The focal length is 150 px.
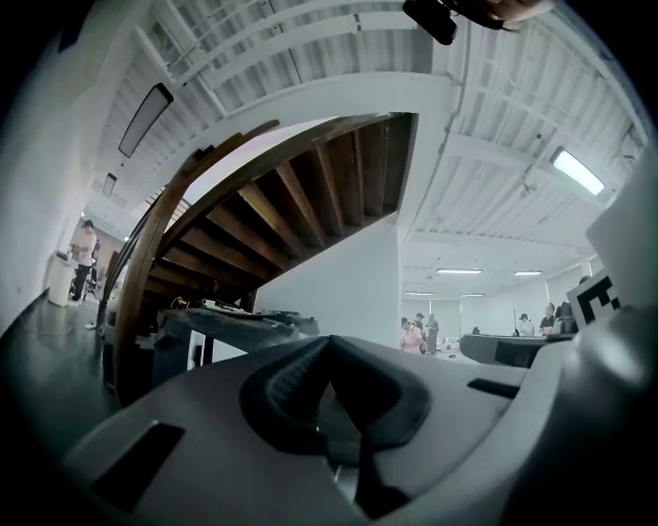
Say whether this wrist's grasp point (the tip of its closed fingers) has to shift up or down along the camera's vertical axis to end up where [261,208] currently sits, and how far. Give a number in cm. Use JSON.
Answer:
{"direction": "up", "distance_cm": 45.1}

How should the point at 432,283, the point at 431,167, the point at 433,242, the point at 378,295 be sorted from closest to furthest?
the point at 431,167, the point at 378,295, the point at 433,242, the point at 432,283

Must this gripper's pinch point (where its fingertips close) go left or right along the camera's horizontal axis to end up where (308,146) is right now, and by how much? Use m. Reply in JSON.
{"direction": "left", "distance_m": 0.135}

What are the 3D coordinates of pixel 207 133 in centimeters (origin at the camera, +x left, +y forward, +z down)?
(115.5, 100.2, -119.0)

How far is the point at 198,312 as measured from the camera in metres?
0.585

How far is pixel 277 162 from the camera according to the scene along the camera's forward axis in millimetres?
860

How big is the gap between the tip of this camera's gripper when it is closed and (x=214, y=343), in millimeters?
648

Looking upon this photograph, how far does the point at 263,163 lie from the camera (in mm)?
861

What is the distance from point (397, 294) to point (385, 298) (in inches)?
6.34

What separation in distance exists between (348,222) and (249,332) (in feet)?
5.638

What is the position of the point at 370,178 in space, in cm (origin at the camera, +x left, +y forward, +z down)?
(-42.1, 146.1, -81.8)

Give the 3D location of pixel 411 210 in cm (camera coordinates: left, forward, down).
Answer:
(-103.3, 177.9, -60.7)

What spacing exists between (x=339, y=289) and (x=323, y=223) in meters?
0.816

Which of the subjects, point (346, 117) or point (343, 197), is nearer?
point (346, 117)

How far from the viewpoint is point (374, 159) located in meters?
1.250

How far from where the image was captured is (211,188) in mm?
944

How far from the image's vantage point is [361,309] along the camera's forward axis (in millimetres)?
1772

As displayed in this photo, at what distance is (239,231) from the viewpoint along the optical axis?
1.219 m

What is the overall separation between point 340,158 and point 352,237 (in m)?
1.074

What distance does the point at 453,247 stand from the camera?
104.34 inches

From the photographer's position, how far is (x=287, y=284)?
79.93 inches

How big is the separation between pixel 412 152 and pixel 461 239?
7.606ft

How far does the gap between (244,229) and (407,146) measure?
168.0cm

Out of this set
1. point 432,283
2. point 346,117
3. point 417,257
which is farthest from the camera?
point 432,283

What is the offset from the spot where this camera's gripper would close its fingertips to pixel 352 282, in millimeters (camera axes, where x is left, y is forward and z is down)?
(-272, 1775, 237)

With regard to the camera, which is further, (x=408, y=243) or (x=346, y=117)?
(x=408, y=243)

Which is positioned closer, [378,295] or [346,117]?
[346,117]
